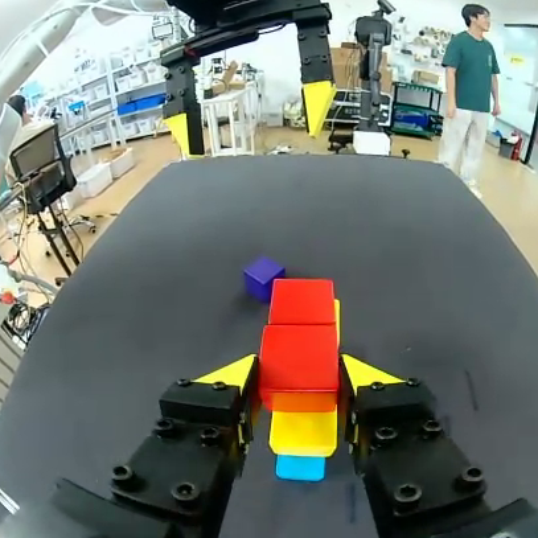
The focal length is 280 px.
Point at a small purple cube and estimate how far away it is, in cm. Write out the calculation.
Position in the image: (261, 274)
Endpoints: (252, 295), (270, 261)
Size in the image = sqrt((270 - 252)^2 + (295 - 261)^2) = 38 px
Physical size: about 3.9 cm
Depth = focal length * physical size / size in the image = 280 * 3.9 / 38 = 28.7 cm
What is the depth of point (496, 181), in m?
2.46
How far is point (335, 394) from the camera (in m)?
0.09
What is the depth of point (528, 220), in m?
1.89
